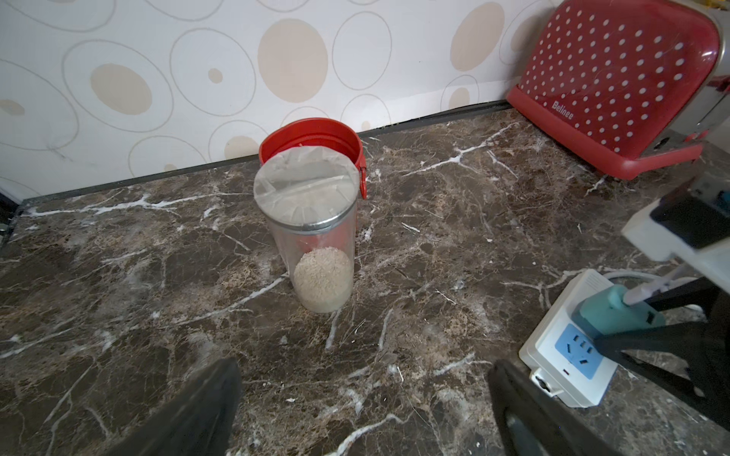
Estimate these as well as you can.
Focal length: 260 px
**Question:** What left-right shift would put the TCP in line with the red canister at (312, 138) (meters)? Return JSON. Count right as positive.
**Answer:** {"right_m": -0.055}

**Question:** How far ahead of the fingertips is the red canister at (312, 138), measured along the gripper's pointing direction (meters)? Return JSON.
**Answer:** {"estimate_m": 0.233}

